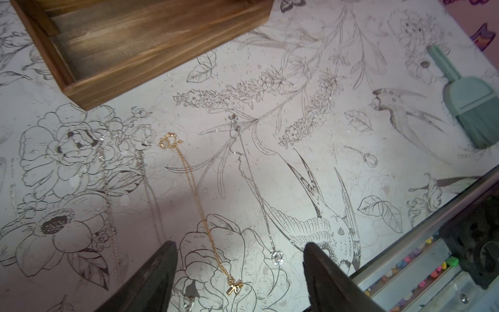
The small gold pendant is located 125 mm from the end effector's fingertips.
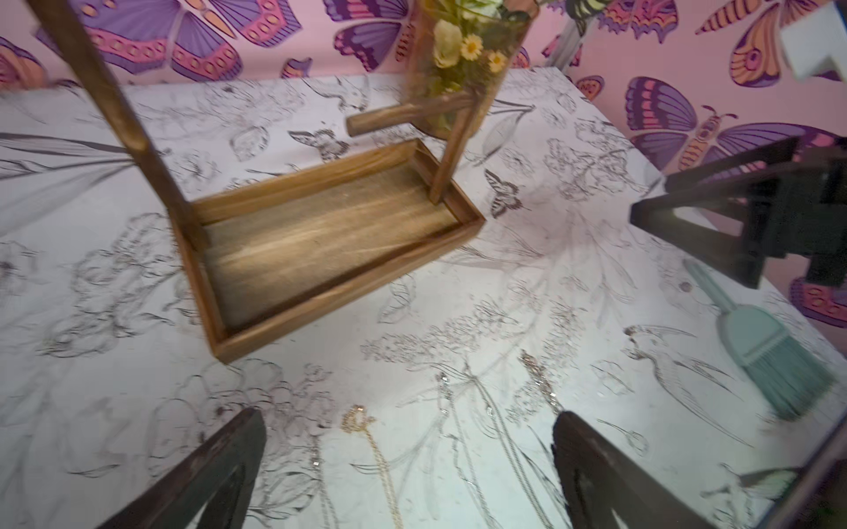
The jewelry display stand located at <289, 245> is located 275 mm from the end effector's fingertips.
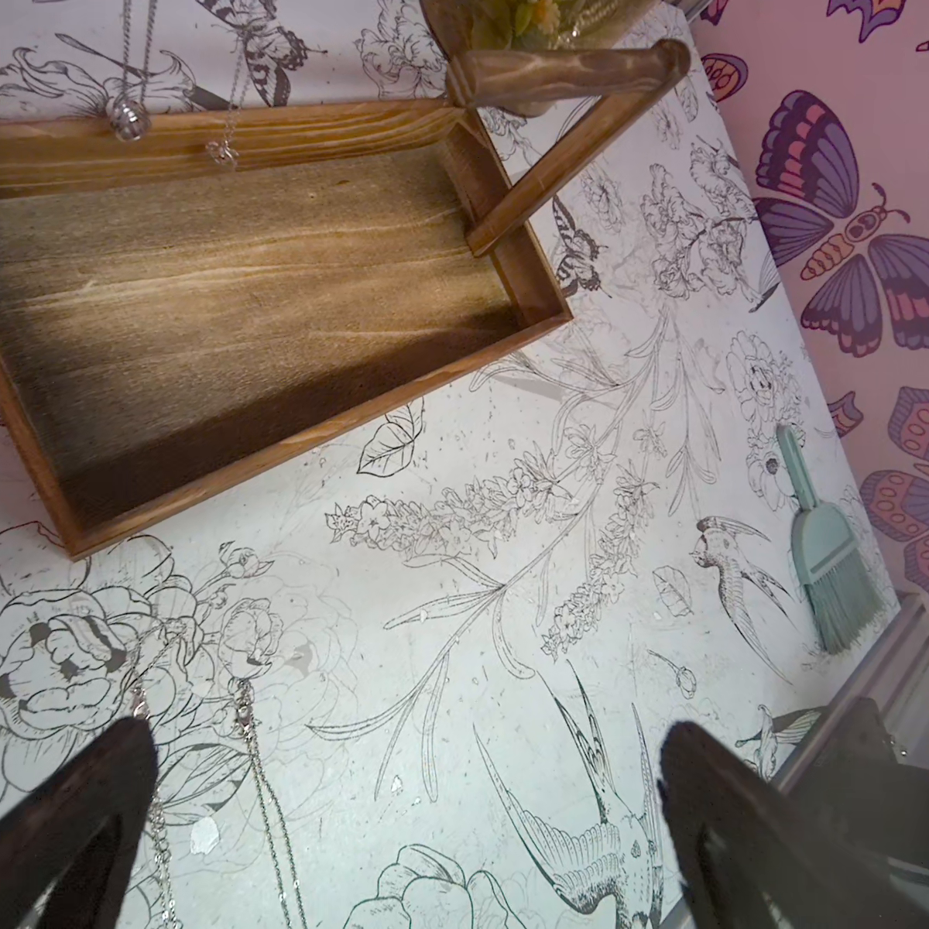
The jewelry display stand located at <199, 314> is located 219 mm from the end effector's fingertips.
